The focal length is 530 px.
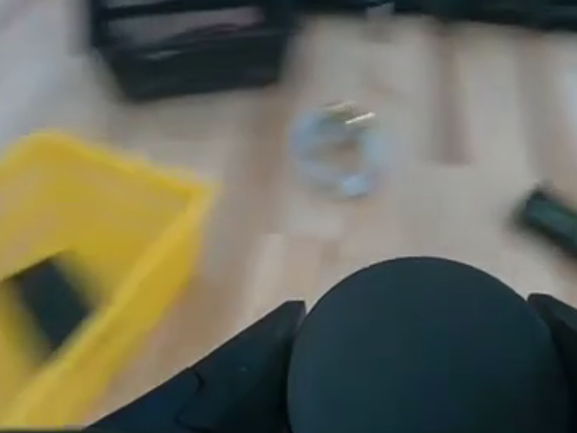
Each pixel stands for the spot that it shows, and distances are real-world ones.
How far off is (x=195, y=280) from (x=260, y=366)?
0.243m

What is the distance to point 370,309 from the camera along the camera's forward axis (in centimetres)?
8.5

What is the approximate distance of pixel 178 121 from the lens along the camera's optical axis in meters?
0.410

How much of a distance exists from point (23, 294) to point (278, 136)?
0.193 metres

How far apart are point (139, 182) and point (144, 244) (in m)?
0.041

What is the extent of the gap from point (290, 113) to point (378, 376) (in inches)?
13.83

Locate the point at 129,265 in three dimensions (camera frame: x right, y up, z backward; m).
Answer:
(-0.088, -0.028, -0.319)

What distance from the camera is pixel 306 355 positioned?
0.082 metres

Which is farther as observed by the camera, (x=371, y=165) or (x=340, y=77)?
(x=340, y=77)

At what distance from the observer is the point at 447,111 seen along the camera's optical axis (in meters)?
0.413

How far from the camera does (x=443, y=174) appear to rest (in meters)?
0.365

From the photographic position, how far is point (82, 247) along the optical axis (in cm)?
33.0

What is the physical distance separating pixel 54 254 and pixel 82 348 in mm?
93

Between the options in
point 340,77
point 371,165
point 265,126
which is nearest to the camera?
point 371,165

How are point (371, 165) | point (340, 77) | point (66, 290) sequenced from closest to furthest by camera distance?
1. point (66, 290)
2. point (371, 165)
3. point (340, 77)

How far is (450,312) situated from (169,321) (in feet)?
0.771

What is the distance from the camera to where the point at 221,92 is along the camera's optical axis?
435mm

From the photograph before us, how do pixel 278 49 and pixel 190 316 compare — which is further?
pixel 278 49

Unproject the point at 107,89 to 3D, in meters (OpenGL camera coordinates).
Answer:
(-0.138, 0.099, -0.439)

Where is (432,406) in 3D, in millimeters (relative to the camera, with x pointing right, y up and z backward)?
(21, -28, -76)

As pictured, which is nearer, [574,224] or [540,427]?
[540,427]

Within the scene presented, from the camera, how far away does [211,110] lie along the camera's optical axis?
0.419 metres

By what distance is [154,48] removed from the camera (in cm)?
38.8
